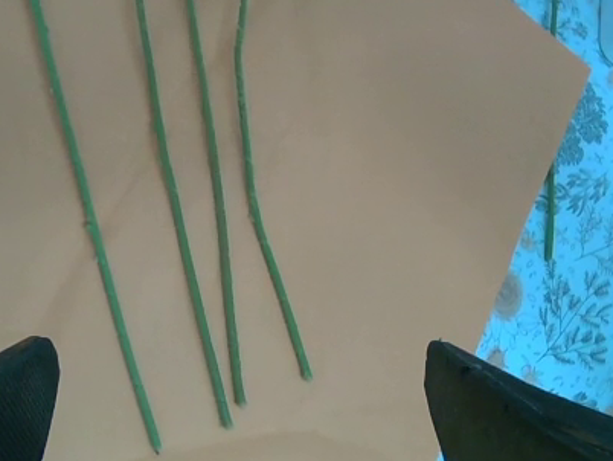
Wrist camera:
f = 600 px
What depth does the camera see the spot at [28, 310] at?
30.1 cm
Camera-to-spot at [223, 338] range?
35.6 cm
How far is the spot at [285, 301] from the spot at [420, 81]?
21.2 cm
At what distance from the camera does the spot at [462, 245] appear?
47.3 cm
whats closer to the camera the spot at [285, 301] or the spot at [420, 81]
the spot at [285, 301]
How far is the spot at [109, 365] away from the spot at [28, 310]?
5.3 cm
